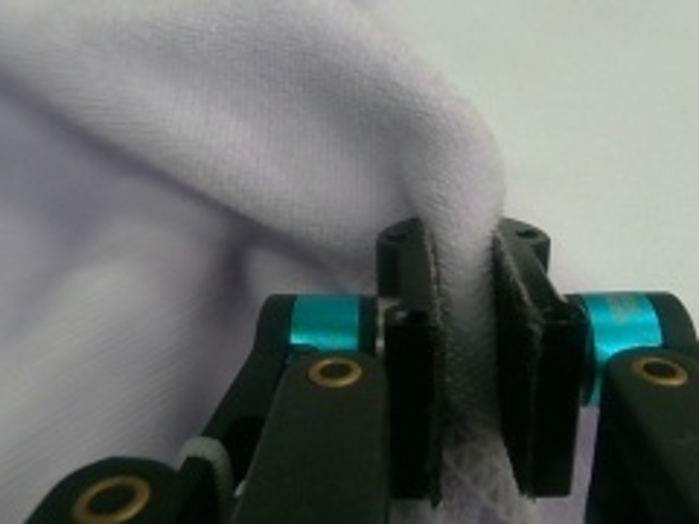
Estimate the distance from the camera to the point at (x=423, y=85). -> 12.4 centimetres.
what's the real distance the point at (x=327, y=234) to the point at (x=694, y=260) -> 10.2 centimetres.
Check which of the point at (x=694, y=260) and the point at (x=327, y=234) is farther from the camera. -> The point at (x=694, y=260).
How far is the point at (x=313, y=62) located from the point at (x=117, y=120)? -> 4.6 centimetres.
